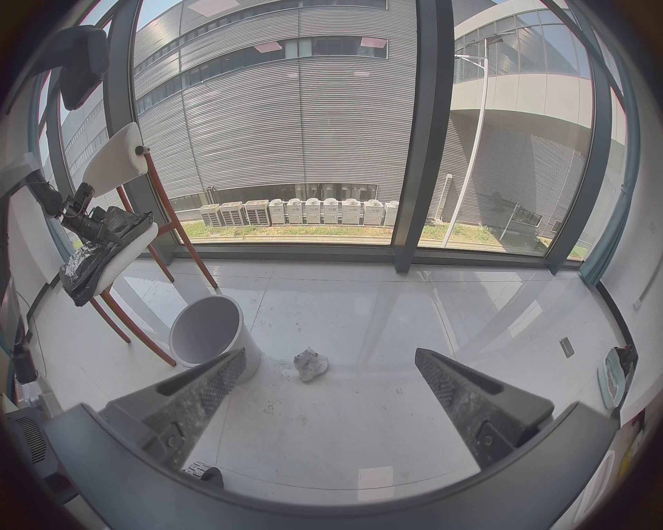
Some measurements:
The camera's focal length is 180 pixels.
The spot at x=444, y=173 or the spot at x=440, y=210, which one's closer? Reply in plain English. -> Looking at the spot at x=440, y=210 and the spot at x=444, y=173, the camera sits closer to the spot at x=444, y=173.
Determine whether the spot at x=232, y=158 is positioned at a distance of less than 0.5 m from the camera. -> no
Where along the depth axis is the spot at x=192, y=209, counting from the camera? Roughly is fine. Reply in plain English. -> Measured from the camera, the spot at x=192, y=209 is 0.91 m away.
